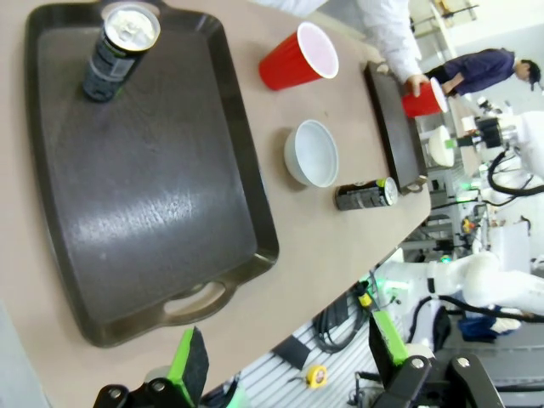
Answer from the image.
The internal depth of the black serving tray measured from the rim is 2.1 cm.
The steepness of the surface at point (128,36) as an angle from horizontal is 3 deg.
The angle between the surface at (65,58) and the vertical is 89 deg.
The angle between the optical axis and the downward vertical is 45 deg.
